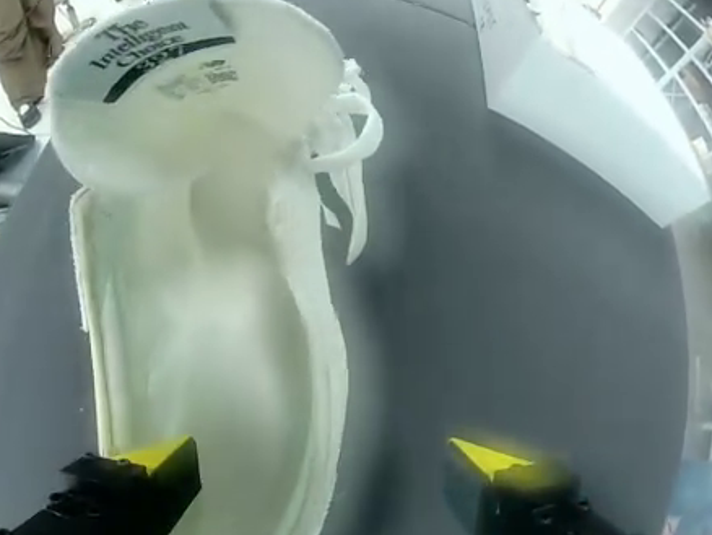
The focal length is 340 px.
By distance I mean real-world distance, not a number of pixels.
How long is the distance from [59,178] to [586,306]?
0.423m

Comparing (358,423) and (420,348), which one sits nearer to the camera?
(358,423)

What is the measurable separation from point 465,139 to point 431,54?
127 millimetres

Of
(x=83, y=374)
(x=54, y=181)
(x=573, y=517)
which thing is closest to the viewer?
(x=573, y=517)

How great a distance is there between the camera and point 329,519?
0.479ft

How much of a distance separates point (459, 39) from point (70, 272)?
1.468 feet

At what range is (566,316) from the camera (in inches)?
8.76

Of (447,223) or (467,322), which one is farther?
(447,223)

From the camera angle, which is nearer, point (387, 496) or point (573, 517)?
point (573, 517)

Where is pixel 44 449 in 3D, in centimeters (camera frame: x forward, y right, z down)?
(12.0, -18.8, 10.2)

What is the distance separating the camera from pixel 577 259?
0.245 meters

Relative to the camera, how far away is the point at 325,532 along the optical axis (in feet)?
0.468

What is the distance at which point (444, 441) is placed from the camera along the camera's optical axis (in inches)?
6.84

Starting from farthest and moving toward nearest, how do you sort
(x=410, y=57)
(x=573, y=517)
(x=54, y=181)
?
(x=410, y=57) → (x=54, y=181) → (x=573, y=517)

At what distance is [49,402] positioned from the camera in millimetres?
132

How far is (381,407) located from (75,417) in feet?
0.591

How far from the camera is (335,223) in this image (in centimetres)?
20.7

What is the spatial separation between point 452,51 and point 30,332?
459 millimetres

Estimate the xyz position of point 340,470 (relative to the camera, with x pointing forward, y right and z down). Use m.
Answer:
(0.158, -0.007, 0.106)

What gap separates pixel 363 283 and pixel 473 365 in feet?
0.273

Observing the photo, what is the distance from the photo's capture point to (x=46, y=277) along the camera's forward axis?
0.158 meters

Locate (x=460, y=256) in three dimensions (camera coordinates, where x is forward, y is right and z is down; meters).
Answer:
(0.218, 0.068, -0.009)

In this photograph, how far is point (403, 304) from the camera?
19.8 cm
